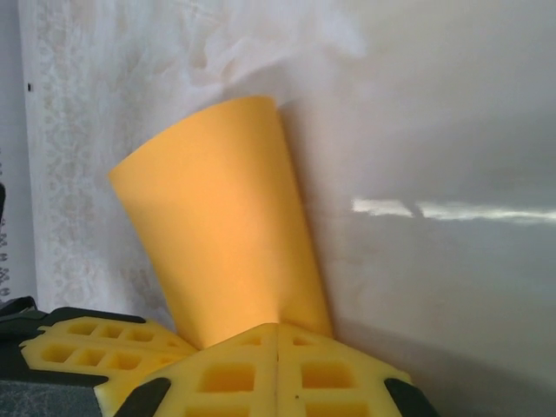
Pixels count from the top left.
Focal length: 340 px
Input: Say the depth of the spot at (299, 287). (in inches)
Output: It's 3.5 inches away.
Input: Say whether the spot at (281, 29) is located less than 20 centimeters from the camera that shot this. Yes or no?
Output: yes
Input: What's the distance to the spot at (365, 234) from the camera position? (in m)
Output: Somewhere near 0.079 meters.
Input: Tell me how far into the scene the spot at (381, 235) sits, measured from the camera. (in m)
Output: Close to 0.075 meters.
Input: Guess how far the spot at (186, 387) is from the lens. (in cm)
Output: Somewhere near 6.1 centimeters.
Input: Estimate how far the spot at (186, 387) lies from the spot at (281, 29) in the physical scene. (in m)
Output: 0.091 meters
